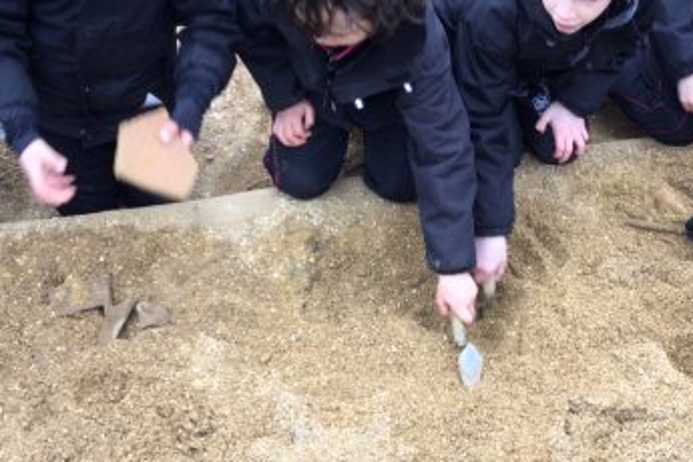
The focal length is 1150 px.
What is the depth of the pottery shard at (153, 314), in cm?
275.2
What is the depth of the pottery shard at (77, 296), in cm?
278.7
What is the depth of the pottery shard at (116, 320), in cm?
273.0
